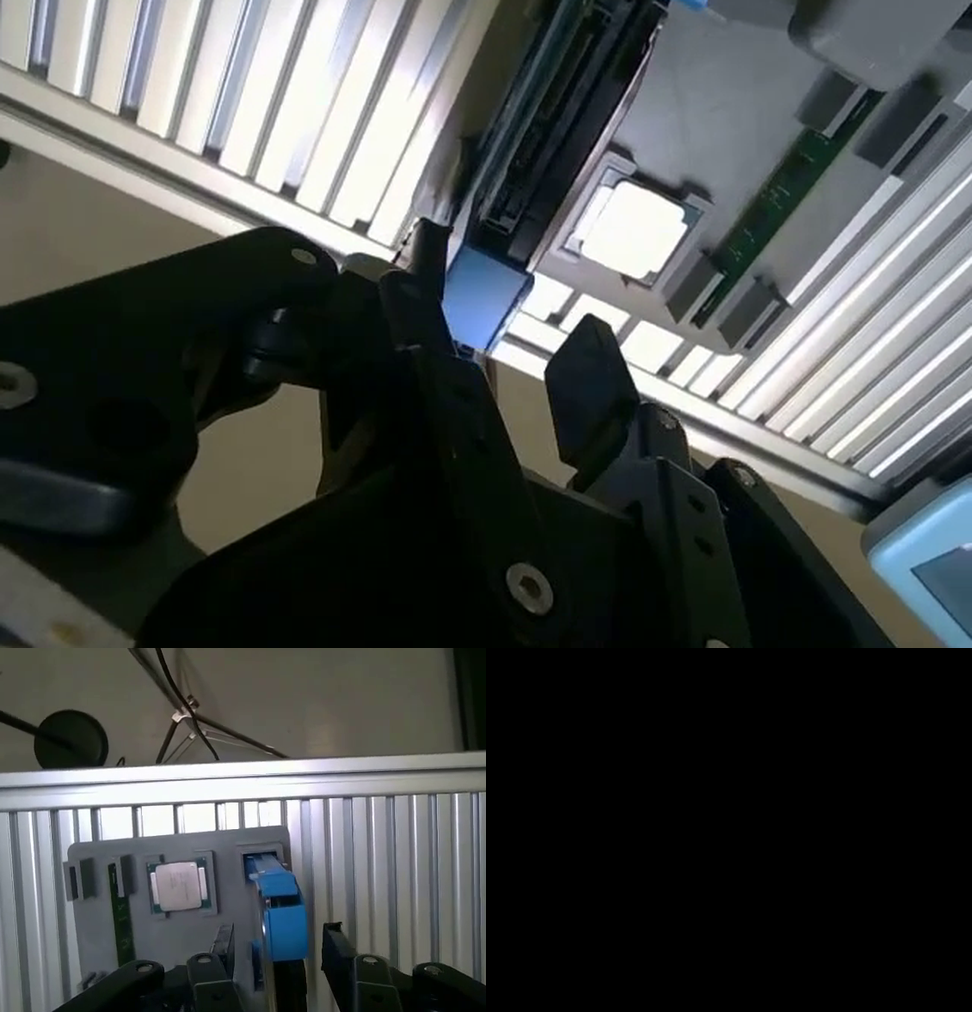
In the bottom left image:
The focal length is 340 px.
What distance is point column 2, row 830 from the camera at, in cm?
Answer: 33
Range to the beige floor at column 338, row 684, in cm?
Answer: 112
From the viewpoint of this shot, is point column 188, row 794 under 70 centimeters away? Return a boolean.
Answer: True
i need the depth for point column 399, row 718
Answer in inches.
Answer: 44
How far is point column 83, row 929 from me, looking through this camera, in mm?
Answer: 318
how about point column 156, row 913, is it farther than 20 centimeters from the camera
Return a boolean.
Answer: True
